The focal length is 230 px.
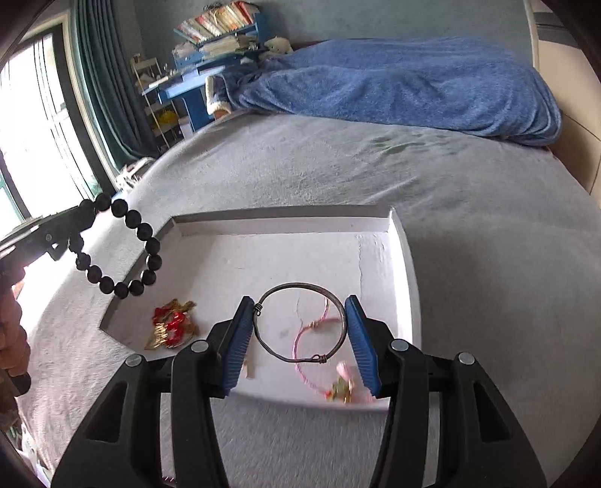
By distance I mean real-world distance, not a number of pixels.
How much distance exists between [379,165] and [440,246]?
20.2 cm

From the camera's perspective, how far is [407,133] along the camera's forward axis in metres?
0.511

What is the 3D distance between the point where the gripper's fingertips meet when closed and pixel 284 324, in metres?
0.071

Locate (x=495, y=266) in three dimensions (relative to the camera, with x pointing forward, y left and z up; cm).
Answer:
(18.9, -22.2, -2.3)

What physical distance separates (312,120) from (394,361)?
75.4 cm

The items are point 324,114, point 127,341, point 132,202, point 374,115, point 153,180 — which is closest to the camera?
point 127,341

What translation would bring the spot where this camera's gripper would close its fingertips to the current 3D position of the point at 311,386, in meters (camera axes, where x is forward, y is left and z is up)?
(0.020, -0.009, -0.068)

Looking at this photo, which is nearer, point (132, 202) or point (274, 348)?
point (274, 348)

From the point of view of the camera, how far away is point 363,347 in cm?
8.3

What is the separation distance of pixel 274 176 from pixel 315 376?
13.13 inches

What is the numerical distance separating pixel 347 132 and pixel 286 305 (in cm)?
50.2

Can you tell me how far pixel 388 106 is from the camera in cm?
60.1

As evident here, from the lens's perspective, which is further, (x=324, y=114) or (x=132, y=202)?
(x=324, y=114)

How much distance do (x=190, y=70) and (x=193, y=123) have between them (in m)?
0.542

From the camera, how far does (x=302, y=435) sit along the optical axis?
12.3 centimetres

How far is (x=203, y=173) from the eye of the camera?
0.474 meters

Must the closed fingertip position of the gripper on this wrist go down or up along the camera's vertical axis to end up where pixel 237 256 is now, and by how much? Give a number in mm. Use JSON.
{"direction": "up", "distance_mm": 25}

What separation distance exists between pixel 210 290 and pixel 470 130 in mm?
790

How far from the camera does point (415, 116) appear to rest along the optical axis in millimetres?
576

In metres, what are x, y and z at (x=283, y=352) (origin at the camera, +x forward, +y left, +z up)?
(0.173, 0.012, -0.086)

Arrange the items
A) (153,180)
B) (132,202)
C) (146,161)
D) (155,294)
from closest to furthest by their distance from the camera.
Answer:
(155,294)
(132,202)
(153,180)
(146,161)

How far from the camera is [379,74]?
575 mm

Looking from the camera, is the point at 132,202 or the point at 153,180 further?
the point at 153,180

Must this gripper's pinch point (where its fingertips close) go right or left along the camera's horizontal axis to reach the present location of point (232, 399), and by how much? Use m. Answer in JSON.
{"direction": "left", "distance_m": 0.053}

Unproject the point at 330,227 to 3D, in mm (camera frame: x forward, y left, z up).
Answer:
(256, -37, 21)

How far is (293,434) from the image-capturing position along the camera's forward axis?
0.408ft

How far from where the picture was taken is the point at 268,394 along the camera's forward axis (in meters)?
0.149
